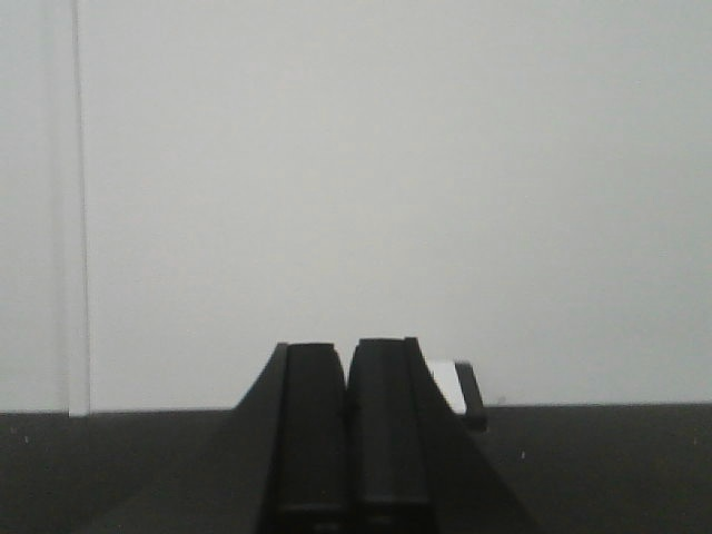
more remote of pixel column 194, row 415 and pixel column 309, row 454	Pixel column 194, row 415.
depth to pixel column 423, row 90	806 millimetres.
distance from camera to pixel column 203, row 81	777 millimetres.
distance from camera to pixel column 483, row 234	840 millimetres.
